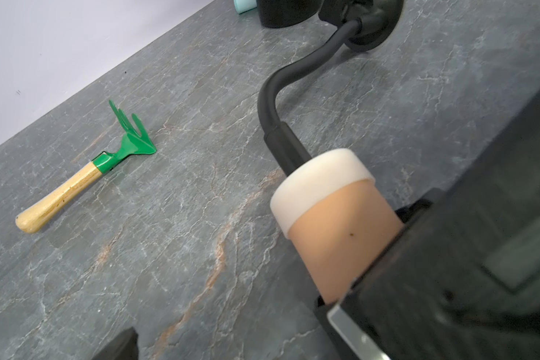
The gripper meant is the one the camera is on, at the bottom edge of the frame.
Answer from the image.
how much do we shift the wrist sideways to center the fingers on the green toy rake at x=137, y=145 Left by 11.4 cm.
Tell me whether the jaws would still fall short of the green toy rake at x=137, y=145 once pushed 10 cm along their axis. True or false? True.
